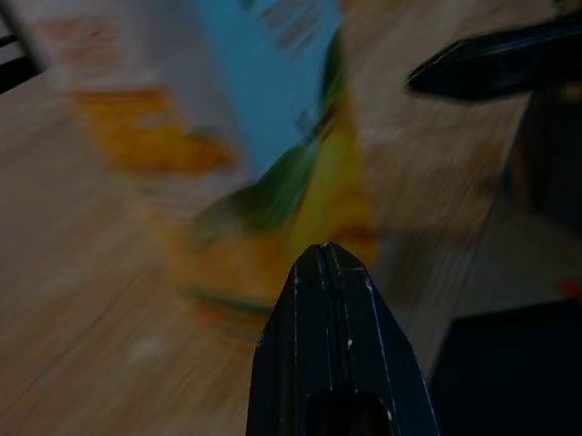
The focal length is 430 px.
Along the viewing direction, how far away is the point at x=171, y=151?
Options: 250 mm | 116 mm
116 mm
how far the point at x=252, y=323 from the point at x=450, y=297
Options: 188 mm | 94 mm | 376 mm | 47 mm
94 mm
What distance separates the point at x=66, y=351 from the camera?
Options: 104 mm | 215 mm | 150 mm | 73 mm
215 mm
Work out how far the point at x=450, y=297 is from the camera's viewpoint.
Options: 91 mm | 192 mm
192 mm
What depth would a depth sensor at the camera report for the point at x=472, y=170?
Options: 77 mm | 139 mm | 42 mm | 252 mm
252 mm
Can you tell how far the point at x=327, y=187 is from the camera?
Options: 283 mm | 147 mm
147 mm
Calculate the distance from the point at x=472, y=170 to the point at x=327, y=187.
Options: 145 mm | 93 mm
145 mm
I need to know: is the point at x=516, y=78 over 90 mm from the camera?
Options: Yes | No
Yes
